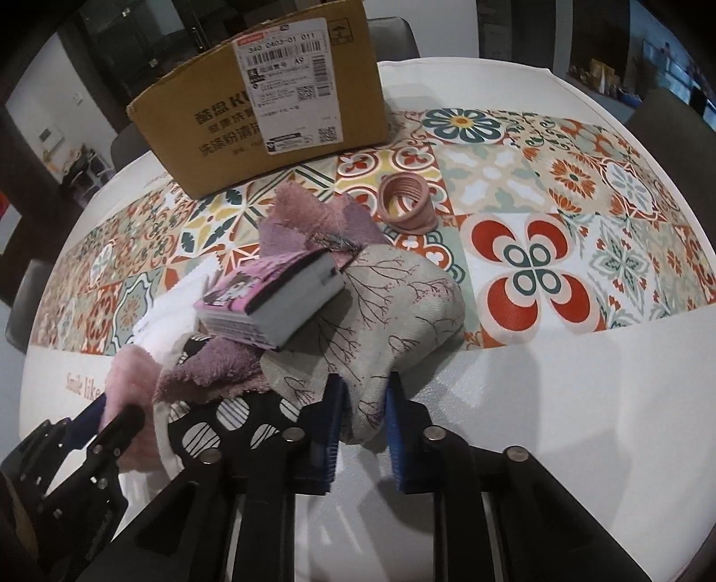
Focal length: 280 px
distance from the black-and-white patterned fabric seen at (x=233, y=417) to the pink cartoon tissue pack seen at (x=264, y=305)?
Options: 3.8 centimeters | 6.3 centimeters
6.3 centimeters
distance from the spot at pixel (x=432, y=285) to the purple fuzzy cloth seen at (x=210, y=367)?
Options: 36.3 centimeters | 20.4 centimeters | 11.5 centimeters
11.5 centimeters
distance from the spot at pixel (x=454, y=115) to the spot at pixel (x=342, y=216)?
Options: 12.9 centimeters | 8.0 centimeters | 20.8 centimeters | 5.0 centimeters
20.8 centimeters
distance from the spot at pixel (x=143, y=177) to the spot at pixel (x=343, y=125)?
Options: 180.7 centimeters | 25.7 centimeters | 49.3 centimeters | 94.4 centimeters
49.3 centimeters
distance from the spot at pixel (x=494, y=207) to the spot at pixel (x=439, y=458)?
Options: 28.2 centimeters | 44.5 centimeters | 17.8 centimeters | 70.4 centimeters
17.8 centimeters
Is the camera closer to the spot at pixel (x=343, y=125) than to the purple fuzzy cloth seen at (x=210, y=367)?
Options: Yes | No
No
